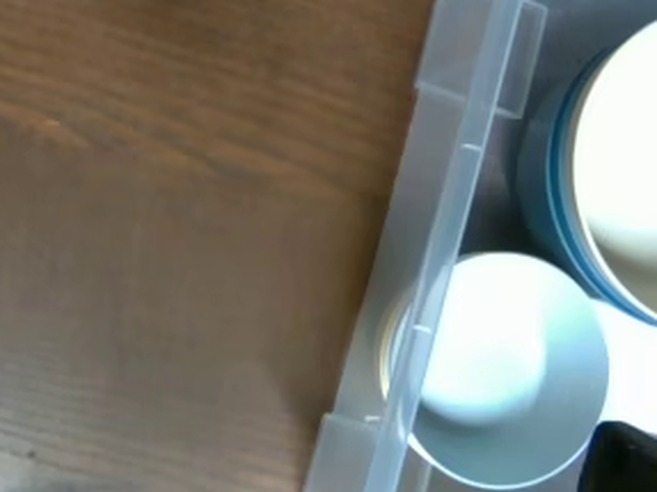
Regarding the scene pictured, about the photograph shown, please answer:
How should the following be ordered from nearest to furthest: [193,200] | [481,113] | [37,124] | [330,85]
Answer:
[481,113] → [37,124] → [193,200] → [330,85]

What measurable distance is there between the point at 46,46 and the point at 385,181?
21.9 cm

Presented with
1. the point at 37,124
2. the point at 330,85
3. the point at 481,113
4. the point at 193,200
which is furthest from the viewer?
the point at 330,85

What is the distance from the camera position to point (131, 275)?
16.45 inches

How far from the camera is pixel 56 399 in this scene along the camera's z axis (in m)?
0.404

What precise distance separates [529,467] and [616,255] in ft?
0.444

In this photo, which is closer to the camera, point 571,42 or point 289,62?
point 289,62

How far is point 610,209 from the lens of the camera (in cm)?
46.8

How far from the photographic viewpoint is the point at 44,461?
40.2cm

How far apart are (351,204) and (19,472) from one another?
24.7 centimetres

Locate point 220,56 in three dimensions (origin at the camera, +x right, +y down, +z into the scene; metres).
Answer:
(-0.065, -0.113, 0.435)

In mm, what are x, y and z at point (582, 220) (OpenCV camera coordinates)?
(122, -13, 389)

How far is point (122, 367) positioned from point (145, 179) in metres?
0.108

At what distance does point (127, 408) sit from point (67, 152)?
15.0cm

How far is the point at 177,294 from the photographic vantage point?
42.7cm

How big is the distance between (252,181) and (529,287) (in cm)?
16.5

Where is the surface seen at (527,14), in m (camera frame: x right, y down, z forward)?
(0.122, -0.145, 0.480)

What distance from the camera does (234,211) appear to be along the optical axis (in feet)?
1.436

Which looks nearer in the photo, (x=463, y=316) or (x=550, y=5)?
(x=463, y=316)

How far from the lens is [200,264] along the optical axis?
0.431 metres

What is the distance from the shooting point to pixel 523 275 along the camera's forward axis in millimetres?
421

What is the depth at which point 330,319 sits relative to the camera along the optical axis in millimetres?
457

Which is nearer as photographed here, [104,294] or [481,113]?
[481,113]
